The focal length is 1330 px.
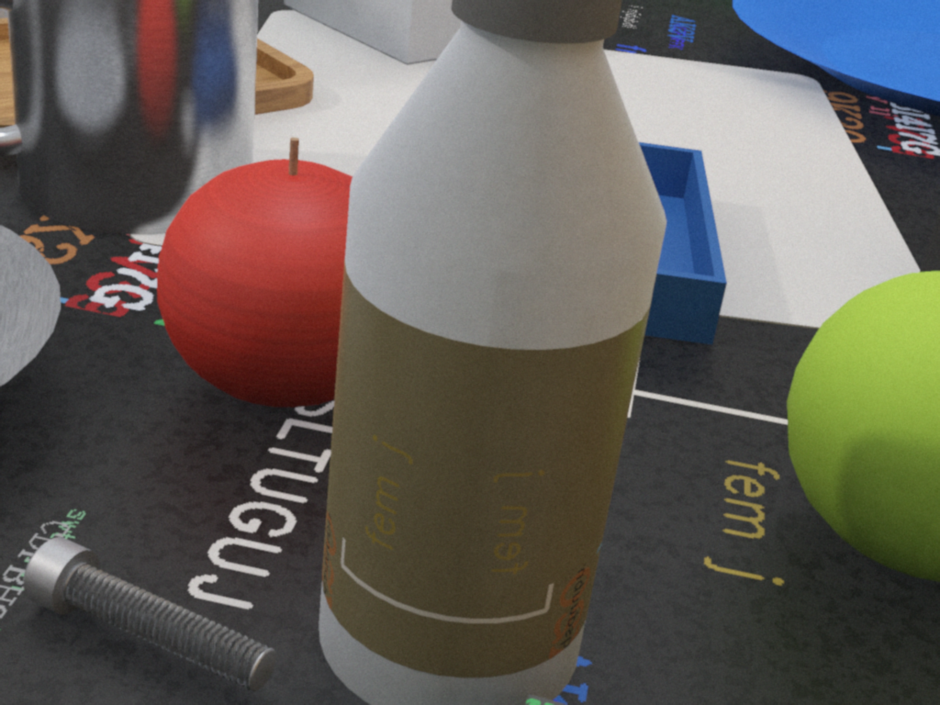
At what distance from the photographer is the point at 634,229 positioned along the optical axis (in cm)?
23.9

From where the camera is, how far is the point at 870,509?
1.052ft

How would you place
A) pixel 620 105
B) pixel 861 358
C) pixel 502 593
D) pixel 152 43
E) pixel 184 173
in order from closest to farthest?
pixel 620 105 < pixel 502 593 < pixel 861 358 < pixel 152 43 < pixel 184 173

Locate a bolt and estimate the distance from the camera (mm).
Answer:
(141, 613), 290 mm

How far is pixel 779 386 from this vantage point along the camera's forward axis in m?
0.43

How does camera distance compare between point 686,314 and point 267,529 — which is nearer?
point 267,529

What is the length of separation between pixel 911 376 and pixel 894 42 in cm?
53.3

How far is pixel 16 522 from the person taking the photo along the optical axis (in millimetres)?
327

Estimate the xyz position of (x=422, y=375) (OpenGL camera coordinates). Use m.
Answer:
(-0.009, -0.004, -0.244)

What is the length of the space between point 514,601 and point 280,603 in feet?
0.23

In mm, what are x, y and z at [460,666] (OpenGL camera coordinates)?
(-2, -65, -276)

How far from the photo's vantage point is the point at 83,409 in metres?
0.37

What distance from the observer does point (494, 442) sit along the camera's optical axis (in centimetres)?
24.7

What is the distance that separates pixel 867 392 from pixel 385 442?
0.418 feet

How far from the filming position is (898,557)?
0.33 metres

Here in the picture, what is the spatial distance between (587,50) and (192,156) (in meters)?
0.26

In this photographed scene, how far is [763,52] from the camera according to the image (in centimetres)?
75.5

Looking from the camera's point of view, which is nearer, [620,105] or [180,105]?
[620,105]
